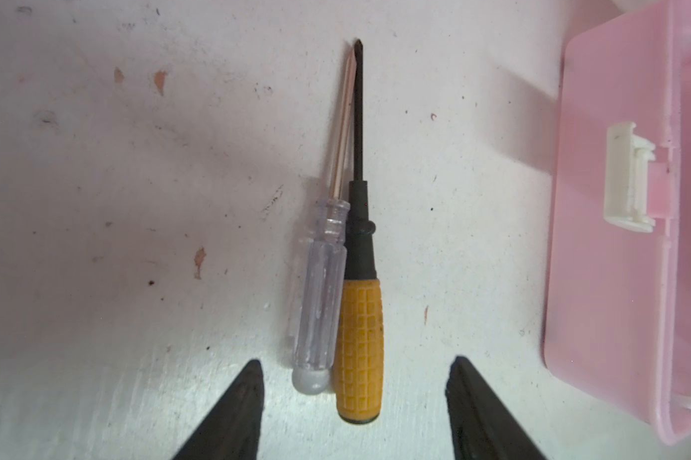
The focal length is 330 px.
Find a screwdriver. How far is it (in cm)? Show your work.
Position in the image: (312, 356)
Endpoints: (308, 394), (349, 51)
Size in pixels = sqrt((349 - 308)^2 + (394 - 51)^2) = 345 px
True size ≈ 14.4 cm
Depth = focal length * true size / size in pixels = 330 * 14.4 / 345 = 13.8 cm
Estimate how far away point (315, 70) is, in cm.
15.5
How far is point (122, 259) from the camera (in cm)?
11.5
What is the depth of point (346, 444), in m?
0.160
